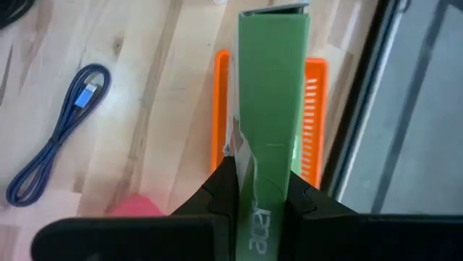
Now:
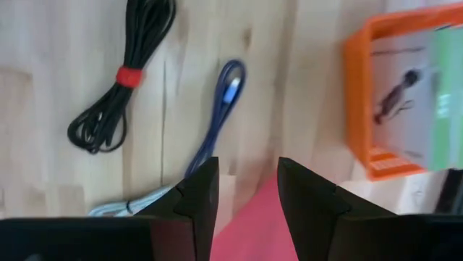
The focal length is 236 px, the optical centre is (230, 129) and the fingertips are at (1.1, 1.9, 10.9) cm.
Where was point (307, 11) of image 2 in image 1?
[186, 35]
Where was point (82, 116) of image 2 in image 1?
out of view
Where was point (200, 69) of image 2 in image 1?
[56, 66]
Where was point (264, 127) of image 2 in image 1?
[125, 143]
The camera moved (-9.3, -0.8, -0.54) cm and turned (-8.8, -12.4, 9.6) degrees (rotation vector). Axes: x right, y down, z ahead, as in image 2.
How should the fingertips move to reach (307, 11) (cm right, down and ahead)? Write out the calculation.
Same point in image 1: (186, 35)
Lens distortion: small
With the camera's turn undone = (186, 35) rotated by (8.8, 12.4, -9.6) degrees = (217, -2)
Disparity in x = 217 - 307 = -90 px
Pixels from centre = 217 - 230 = -13 px
Depth = (focal length · move right - pixels from centre · move ahead) / disparity = (236 · (-9.3) - (-13) · (-0.54)) / (-90) = (-2194.8 - 7.02) / (-90) = -2201.82 / (-90) = 24.5 cm
Right of the camera = (x - centre x) · depth / focal length = (307 - 230) · 24.5 / 236 = 8.0 cm
Down from the camera = (y - centre y) · depth / focal length = (11 - 129) · 24.5 / 236 = -12.2 cm
From the fingertips = (right, down, depth) - fingertips = (8.0, -12.2, 24.5) - (1.1, 1.9, 10.9) = (6.9, -14.1, 13.6) cm
Would the fingertips close on that exact spot? no
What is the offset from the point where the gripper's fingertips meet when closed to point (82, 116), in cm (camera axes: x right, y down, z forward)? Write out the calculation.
Same point in image 1: out of view, so can't triangulate
Depth by eye ≈ 23.8 cm
Right of the camera ≈ -15.1 cm
Down from the camera ≈ -1.3 cm
From the fingertips = (right, down, depth) - fingertips = (-15.1, -1.3, 23.8) - (1.1, 1.9, 10.9) = (-16.2, -3.2, 12.9) cm
Would the fingertips close on that exact spot? no
